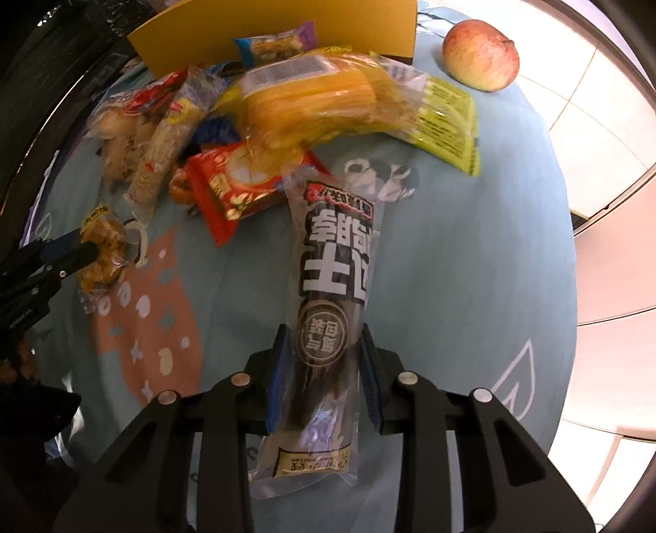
Prompt: Point to a red bag, then give the depth in m.
Response: column 234, row 185, 0.126 m

Prompt: From the camera, how far is the point at column 313, row 85?
Response: 0.104 m

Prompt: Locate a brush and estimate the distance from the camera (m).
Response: I don't see any brush in this image.

